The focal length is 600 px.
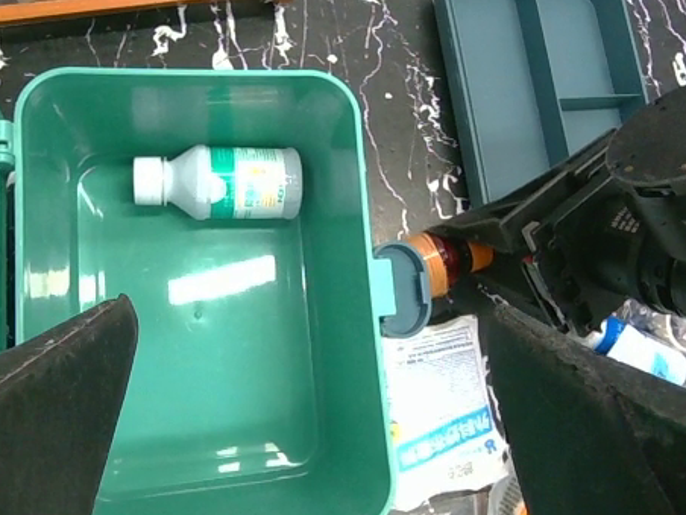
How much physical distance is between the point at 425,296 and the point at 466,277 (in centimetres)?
12.6

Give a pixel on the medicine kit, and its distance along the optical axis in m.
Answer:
(236, 371), 0.376 m

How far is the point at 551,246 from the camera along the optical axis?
32.3 centimetres

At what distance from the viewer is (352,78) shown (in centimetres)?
42.9

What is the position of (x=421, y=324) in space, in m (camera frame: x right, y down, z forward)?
(0.039, 0.033, 0.301)

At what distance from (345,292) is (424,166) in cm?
15.4

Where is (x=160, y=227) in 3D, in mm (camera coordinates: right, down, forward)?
(-117, -19, 375)

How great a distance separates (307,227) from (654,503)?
0.32 metres

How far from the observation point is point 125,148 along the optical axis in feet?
1.15

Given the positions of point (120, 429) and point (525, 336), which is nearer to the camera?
point (525, 336)

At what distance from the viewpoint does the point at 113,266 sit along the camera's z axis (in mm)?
364

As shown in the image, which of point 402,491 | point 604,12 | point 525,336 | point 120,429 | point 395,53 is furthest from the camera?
point 604,12

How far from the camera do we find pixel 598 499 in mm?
93

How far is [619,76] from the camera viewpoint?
0.48m

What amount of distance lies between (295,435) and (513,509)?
151mm

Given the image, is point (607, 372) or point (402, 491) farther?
point (402, 491)

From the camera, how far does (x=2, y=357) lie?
10.0 cm

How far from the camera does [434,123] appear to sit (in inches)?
17.39
